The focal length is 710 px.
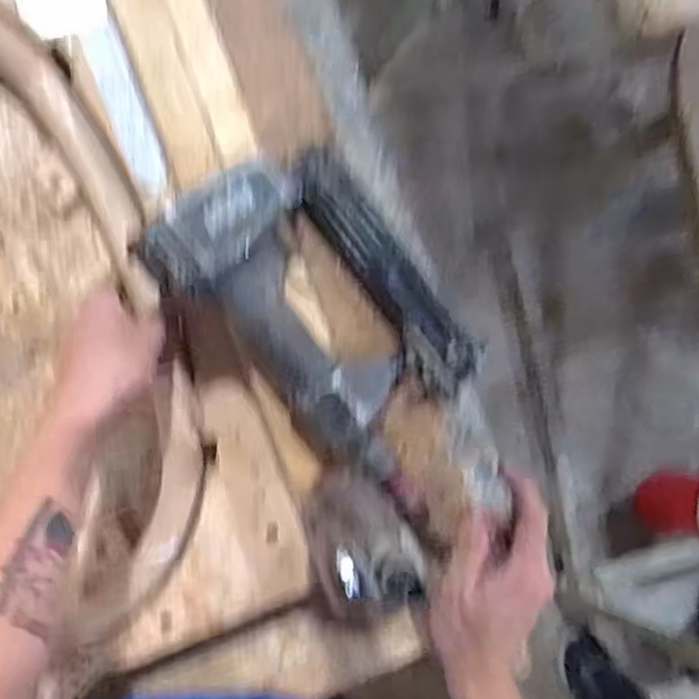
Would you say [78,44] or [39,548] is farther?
[78,44]

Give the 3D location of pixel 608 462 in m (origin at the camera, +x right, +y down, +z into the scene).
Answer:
(0.571, 0.257, 1.655)

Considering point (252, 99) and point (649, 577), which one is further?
point (649, 577)

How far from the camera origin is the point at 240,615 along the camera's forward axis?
54.9cm

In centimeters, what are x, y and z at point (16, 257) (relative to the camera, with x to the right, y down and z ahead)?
(-27.7, -7.7, 56.5)

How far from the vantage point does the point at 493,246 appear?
4.902 feet

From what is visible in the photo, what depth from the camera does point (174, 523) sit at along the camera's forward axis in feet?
1.779

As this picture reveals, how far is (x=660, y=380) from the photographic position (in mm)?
1658

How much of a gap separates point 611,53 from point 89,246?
153.2 centimetres

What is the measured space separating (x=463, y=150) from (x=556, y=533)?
33.37 inches

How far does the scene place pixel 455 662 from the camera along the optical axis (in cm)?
48.4

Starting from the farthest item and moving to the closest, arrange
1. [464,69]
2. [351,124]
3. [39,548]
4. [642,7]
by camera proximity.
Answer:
[464,69], [351,124], [642,7], [39,548]

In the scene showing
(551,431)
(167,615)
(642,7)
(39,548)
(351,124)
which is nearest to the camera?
(39,548)

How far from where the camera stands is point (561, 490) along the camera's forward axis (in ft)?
4.788

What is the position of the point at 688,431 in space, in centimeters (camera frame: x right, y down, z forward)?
(72.8, 18.3, 163.8)

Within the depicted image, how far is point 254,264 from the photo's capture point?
1.572ft

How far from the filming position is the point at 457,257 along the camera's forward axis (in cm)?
155.7

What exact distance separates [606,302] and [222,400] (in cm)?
137.7

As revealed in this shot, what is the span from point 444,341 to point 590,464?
1.212 m

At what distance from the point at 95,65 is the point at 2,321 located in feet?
0.711

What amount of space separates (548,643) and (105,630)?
4.172 feet

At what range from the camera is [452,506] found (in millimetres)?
545

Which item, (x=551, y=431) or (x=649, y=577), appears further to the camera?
(x=649, y=577)
